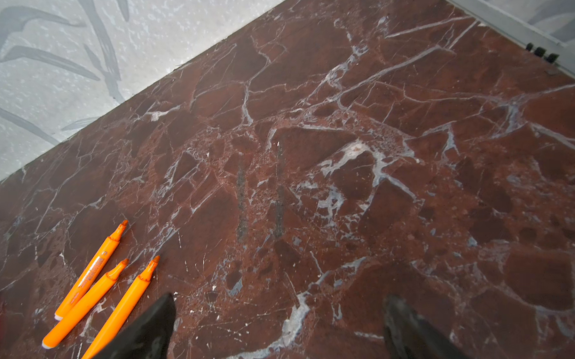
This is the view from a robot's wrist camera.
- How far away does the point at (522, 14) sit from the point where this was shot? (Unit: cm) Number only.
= 27.4
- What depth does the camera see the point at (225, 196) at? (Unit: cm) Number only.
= 25.0
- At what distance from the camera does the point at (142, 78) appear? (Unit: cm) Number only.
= 44.8
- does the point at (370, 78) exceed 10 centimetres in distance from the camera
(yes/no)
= yes
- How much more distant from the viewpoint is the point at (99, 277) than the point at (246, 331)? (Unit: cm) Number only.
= 7.6
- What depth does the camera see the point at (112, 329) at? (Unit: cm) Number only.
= 21.4
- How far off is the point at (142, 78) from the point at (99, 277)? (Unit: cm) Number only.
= 37.8
